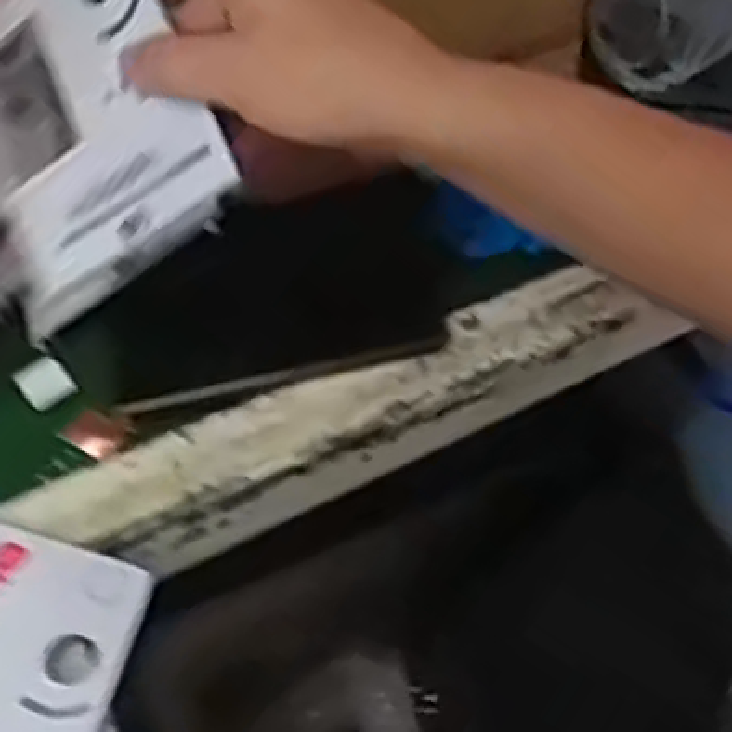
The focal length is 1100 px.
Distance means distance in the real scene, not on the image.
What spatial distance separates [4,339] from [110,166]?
188 mm

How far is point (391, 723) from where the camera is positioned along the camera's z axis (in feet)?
3.195

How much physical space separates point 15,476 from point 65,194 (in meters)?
0.164

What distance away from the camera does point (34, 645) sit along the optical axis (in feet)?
1.594

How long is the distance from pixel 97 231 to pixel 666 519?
2.281 ft

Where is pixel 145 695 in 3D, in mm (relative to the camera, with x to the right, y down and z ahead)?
(-182, 280, 985)

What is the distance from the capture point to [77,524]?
52.2 centimetres

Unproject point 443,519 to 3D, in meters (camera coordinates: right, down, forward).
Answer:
(0.075, 0.144, 1.043)

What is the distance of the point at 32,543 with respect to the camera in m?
0.508

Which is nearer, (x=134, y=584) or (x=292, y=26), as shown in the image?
(x=292, y=26)

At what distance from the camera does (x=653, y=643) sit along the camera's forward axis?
1.018 m

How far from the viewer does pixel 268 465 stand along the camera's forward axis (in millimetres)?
535

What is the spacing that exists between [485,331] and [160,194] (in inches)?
8.13

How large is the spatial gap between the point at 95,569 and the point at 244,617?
0.535m

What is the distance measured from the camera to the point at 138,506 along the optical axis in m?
0.528

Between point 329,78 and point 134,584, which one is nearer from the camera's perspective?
point 329,78

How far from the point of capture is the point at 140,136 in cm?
43.4

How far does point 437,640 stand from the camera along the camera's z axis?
1037mm

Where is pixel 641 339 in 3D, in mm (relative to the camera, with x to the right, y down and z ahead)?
(150, -15, 582)

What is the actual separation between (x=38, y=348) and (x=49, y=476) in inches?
3.04
